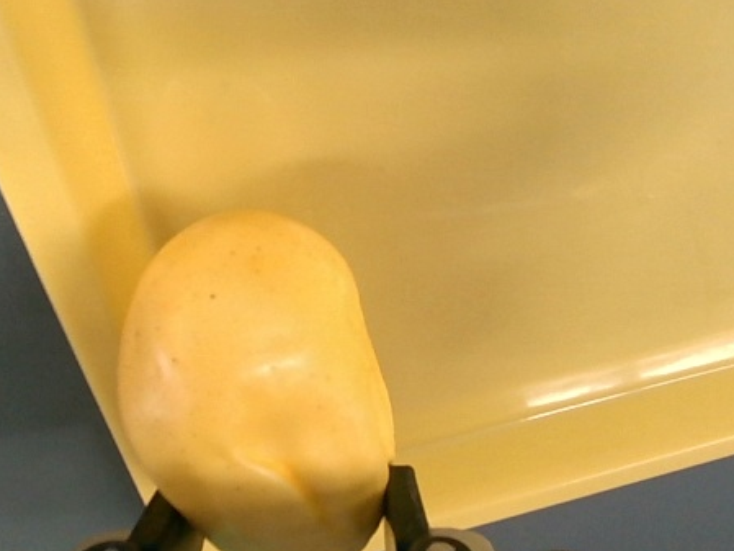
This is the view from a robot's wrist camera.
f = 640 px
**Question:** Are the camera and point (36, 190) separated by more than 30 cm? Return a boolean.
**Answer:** false

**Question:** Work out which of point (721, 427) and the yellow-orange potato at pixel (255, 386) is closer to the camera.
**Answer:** the yellow-orange potato at pixel (255, 386)

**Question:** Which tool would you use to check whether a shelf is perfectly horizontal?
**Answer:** A spirit level

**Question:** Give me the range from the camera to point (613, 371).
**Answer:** 27.6 cm

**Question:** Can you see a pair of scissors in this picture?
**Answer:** No, there aren't any.

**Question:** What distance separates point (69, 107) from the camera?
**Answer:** 14.7 cm

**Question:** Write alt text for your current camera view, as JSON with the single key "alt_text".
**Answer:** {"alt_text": "A gripper with dark fingertips at a smooth, rounded yellow-orange object, over a shiny yellow surface with raised edges."}

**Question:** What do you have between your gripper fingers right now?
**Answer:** A rounded, yellow-orange object

